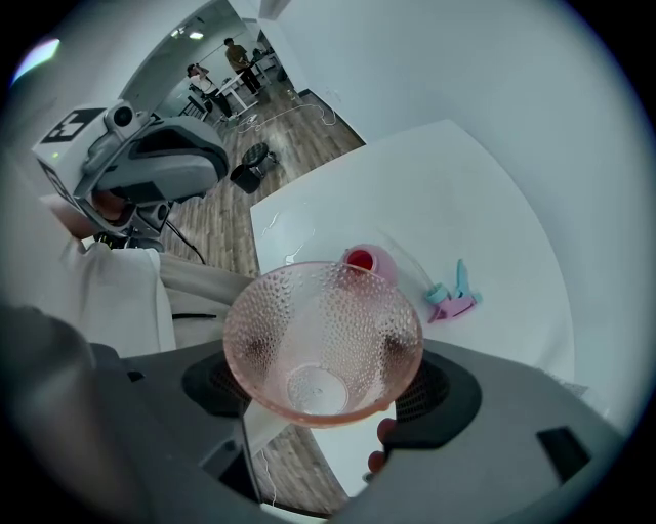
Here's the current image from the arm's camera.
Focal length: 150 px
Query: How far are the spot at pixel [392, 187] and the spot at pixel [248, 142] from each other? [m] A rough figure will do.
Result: 2.7 m
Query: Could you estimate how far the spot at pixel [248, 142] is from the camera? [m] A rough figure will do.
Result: 1.9 m
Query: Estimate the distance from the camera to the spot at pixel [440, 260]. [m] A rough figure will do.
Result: 0.2 m
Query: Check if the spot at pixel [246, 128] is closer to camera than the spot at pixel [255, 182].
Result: no
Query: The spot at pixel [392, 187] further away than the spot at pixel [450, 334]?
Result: yes
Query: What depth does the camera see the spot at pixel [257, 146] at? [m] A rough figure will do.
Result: 1.4 m
